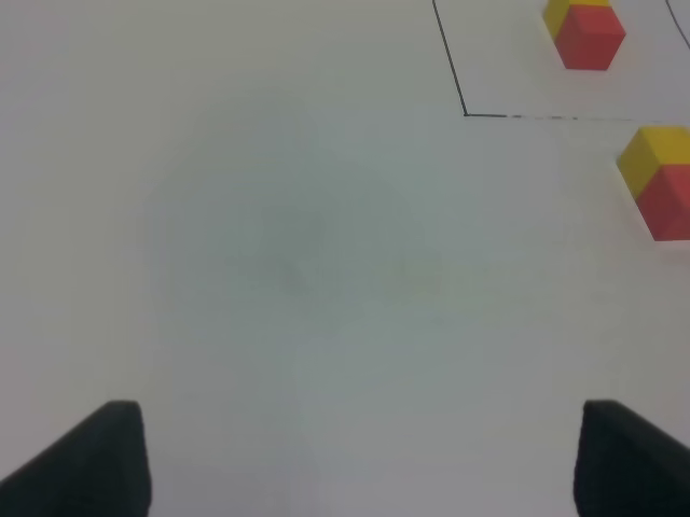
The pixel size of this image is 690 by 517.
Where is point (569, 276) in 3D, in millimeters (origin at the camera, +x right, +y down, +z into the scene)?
(150, 9, 450)

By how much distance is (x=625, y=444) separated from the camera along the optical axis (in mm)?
104

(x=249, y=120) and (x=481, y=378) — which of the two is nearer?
(x=481, y=378)

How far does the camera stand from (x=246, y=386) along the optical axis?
0.372 meters

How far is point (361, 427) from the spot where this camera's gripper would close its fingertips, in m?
0.250

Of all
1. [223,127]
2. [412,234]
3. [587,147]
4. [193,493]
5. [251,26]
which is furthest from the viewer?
[251,26]

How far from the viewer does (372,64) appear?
0.565 metres

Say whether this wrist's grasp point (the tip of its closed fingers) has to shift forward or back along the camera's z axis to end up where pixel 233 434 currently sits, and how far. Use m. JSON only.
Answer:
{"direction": "forward", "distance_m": 0.231}

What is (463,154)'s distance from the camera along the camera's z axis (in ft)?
1.677

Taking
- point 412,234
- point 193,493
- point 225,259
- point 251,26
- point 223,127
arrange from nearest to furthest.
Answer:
point 193,493, point 225,259, point 412,234, point 223,127, point 251,26

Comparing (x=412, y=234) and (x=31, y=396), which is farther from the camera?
(x=412, y=234)

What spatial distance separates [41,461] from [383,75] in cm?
50.4

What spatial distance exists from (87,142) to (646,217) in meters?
0.411

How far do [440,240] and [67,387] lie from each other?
0.824 ft

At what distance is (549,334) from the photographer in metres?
0.419

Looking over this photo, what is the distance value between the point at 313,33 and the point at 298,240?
0.768 ft

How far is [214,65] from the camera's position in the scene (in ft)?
1.767

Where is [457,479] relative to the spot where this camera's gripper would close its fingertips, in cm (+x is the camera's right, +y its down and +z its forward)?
(5.4, 8.7, 23.1)

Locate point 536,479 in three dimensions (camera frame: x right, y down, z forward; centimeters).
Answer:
(10.1, 11.9, 36.0)

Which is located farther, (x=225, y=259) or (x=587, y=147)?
(x=587, y=147)

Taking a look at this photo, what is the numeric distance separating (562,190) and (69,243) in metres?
0.351

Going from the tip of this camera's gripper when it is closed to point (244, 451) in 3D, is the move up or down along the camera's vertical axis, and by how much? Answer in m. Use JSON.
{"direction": "down", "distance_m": 0.071}

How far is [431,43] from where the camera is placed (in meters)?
0.594

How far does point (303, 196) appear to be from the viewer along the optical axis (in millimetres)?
465

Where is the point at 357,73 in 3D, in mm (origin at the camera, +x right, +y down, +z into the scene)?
(6, -160, 555)

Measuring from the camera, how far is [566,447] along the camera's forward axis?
374 mm

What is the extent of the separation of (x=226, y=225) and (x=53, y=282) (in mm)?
111
